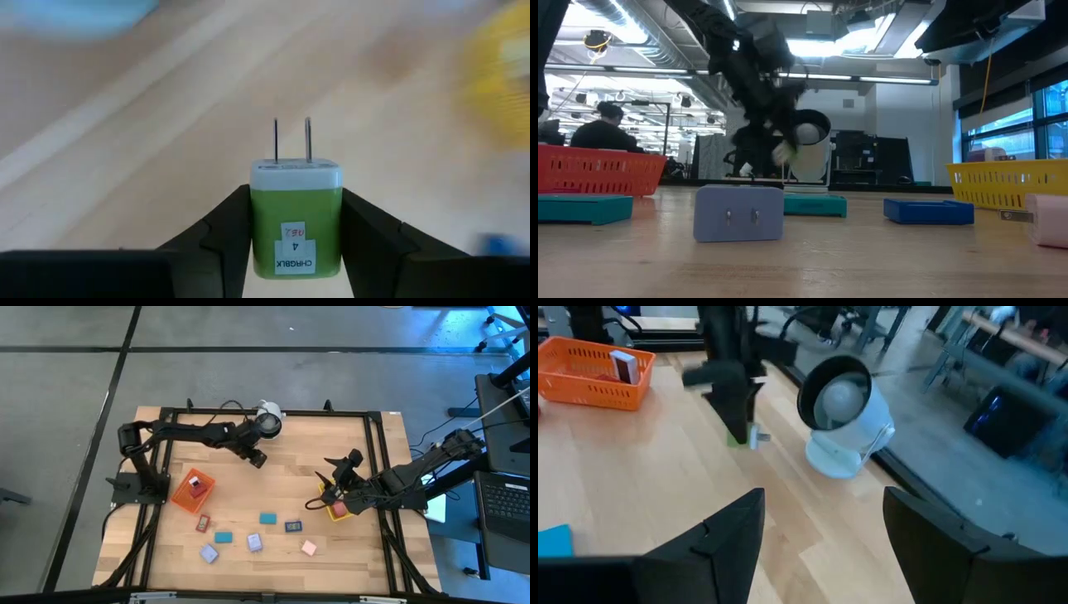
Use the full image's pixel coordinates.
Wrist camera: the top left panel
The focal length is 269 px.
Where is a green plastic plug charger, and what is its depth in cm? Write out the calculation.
Position in the image: (296, 216)
Edges: (251, 198), (341, 198)
Size in the image = 341 - 251 = 90 px
Physical size ≈ 3.0 cm
Distance from the camera = focal length × physical size / size in the image = 269 × 3.0 / 90 = 9.0 cm
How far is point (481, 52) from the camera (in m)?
0.281
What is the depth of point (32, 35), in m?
0.135
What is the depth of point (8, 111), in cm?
12.8
